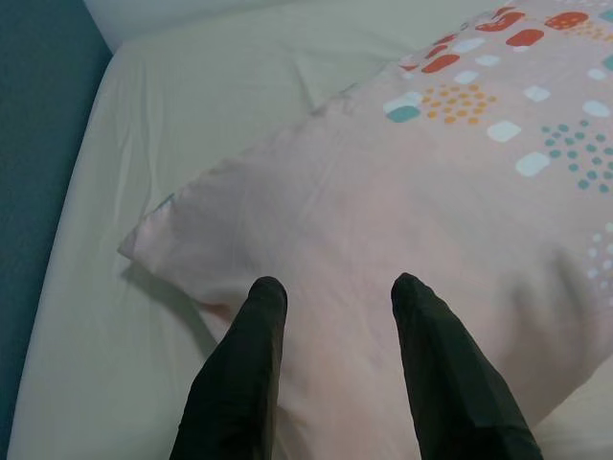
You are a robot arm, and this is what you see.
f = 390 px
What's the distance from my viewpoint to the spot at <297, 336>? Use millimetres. 240 millimetres
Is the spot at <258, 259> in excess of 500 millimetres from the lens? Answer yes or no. no
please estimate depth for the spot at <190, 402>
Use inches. 2.5 inches
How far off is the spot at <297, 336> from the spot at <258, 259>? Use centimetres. 6.5 centimetres
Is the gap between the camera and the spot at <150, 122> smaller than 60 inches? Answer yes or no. yes
